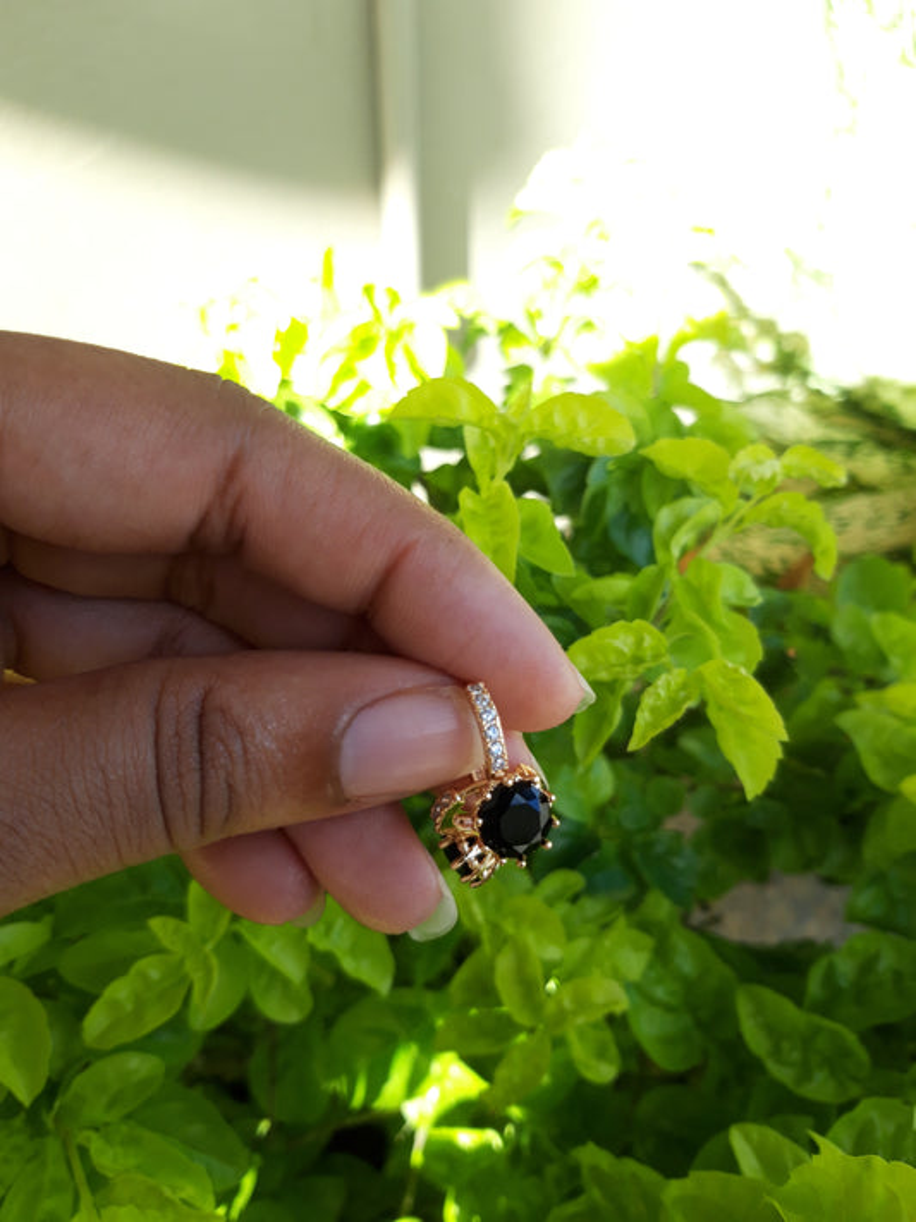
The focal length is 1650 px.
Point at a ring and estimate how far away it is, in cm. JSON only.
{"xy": [492, 806], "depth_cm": 18.4}
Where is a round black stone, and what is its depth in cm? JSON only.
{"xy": [514, 818], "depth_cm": 18.4}
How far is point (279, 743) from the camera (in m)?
0.181
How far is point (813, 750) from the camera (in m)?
0.233
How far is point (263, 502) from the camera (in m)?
0.205
